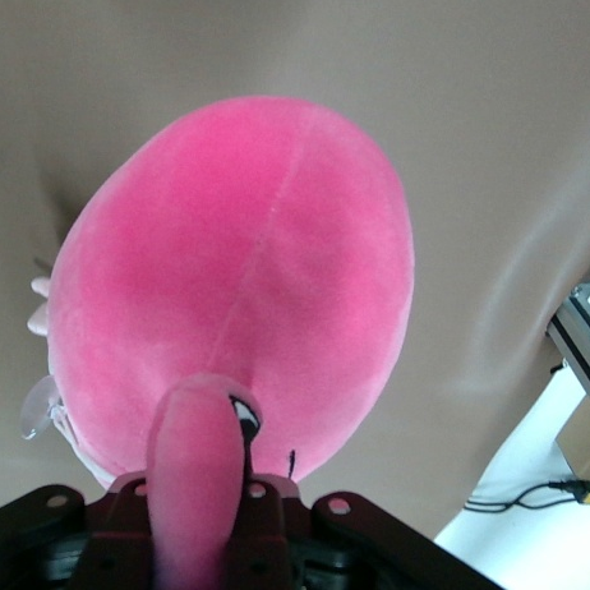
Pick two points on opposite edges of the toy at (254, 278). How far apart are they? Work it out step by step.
Actual size ≈ 16.0 cm
Endpoints: (89, 465), (374, 143)
Apparent size = sqrt((374 - 89)^2 + (465 - 143)^2) = 430 px
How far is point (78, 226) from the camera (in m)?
0.180
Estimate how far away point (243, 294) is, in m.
0.160
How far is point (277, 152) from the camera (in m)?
0.173
